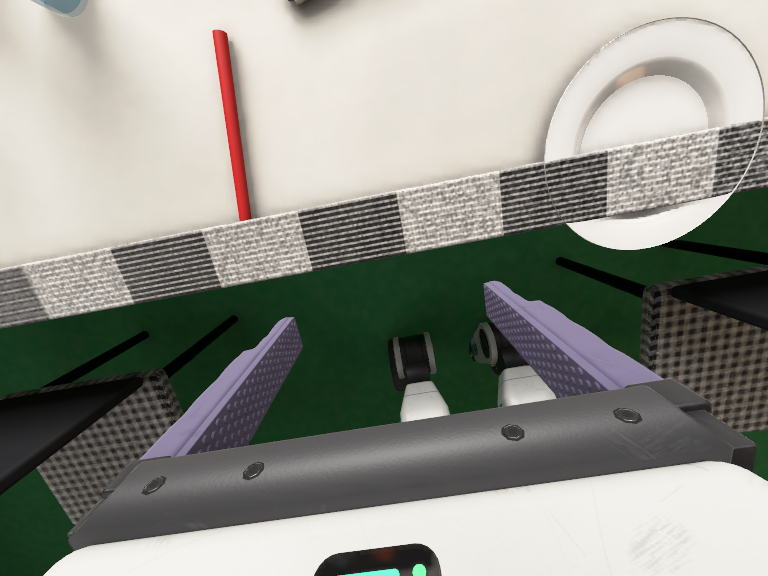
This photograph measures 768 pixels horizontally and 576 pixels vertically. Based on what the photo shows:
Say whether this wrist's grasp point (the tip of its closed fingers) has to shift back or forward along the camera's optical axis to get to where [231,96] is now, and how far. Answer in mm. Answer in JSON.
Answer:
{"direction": "forward", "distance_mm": 158}

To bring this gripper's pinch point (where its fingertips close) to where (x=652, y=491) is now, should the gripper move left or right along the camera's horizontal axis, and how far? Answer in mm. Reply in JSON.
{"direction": "right", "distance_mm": 39}

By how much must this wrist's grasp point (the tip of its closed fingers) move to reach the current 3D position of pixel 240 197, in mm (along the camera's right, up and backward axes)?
(-193, 138, -190)

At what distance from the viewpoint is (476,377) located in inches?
53.04

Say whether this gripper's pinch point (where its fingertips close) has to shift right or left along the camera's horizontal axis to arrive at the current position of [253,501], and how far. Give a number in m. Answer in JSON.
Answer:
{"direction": "left", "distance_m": 0.031}

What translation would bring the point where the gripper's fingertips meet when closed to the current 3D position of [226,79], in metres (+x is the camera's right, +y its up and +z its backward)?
(-0.191, 0.267, -0.152)

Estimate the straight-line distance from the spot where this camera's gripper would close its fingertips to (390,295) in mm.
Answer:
1033

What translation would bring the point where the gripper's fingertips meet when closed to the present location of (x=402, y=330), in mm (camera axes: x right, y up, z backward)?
(74, -161, -1077)

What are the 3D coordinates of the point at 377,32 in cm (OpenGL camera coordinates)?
(-0.8, 30.2, -35.7)

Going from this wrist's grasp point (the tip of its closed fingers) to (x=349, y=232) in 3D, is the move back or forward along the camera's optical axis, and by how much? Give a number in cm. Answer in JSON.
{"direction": "forward", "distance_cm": 20.0}

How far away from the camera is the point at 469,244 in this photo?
3.862 ft

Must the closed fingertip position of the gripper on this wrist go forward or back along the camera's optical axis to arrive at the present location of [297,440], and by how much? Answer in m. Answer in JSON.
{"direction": "back", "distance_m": 0.132}

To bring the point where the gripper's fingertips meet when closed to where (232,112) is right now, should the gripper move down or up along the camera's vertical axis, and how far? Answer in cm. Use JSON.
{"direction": "up", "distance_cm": 23.4}

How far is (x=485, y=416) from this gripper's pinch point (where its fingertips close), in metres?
0.14

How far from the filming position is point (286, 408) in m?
1.40

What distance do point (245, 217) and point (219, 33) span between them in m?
0.20

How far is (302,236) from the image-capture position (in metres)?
0.41

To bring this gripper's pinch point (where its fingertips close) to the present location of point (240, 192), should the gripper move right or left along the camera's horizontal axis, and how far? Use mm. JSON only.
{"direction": "left", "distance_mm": 192}
